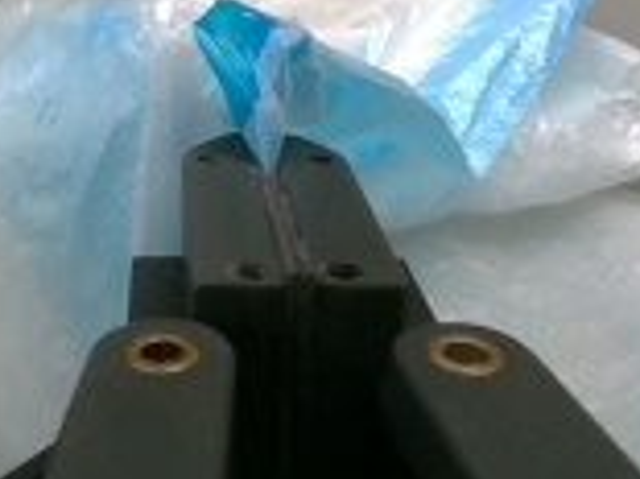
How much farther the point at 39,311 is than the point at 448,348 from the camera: 44mm.
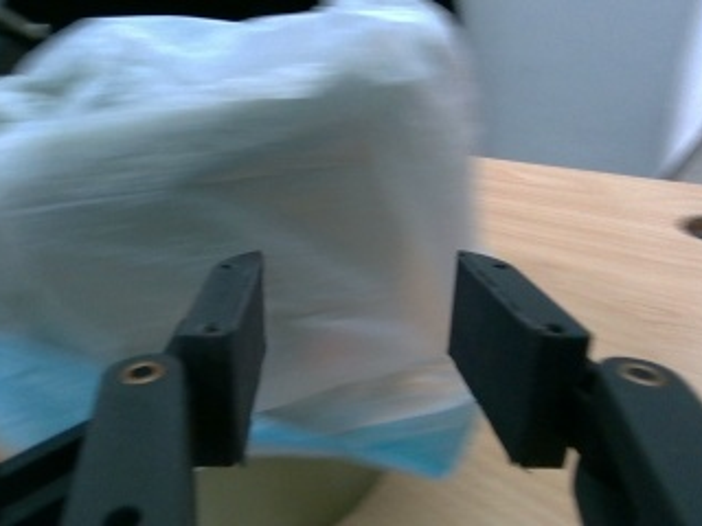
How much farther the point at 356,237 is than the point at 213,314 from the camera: 47mm.
